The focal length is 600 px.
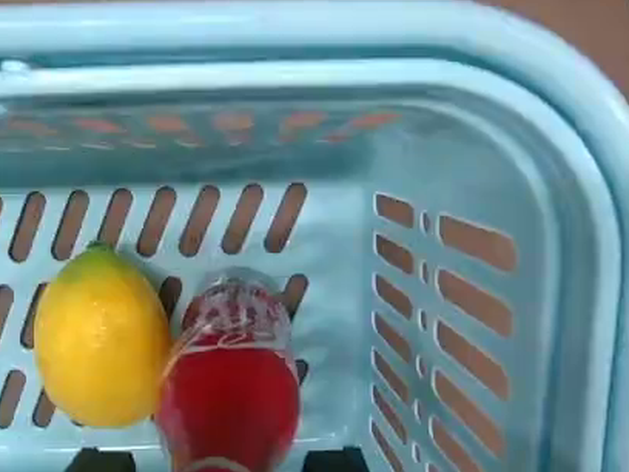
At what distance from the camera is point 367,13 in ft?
0.393

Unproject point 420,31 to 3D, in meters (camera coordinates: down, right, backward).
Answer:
(-0.039, 0.020, -0.120)

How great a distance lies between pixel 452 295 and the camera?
0.209 m

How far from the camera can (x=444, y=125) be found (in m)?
0.161

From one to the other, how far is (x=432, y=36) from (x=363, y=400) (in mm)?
234

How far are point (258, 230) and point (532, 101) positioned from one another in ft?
0.632

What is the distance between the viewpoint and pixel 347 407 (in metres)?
0.322

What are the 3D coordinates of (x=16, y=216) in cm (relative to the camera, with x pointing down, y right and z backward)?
(-1.0, -15.1, -29.0)

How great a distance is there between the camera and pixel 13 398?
305 mm

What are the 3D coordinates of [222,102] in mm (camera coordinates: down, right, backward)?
(-29, -20, -131)

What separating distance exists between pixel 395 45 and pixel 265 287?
0.625ft

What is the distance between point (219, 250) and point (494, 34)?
20.5cm

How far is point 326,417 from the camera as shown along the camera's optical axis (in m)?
0.324

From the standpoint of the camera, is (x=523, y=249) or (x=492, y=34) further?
(x=523, y=249)

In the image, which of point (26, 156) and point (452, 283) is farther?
point (26, 156)

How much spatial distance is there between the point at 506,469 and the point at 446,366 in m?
0.047

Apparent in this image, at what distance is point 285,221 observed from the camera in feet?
0.998

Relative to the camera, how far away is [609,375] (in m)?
0.141

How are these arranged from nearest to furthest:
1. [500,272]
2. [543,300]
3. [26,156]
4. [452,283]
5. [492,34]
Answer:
[492,34]
[543,300]
[500,272]
[452,283]
[26,156]

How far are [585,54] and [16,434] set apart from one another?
1.163 feet

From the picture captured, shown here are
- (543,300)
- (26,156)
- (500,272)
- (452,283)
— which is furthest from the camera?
(26,156)

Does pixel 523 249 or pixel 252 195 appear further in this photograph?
pixel 252 195

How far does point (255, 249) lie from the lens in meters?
0.305
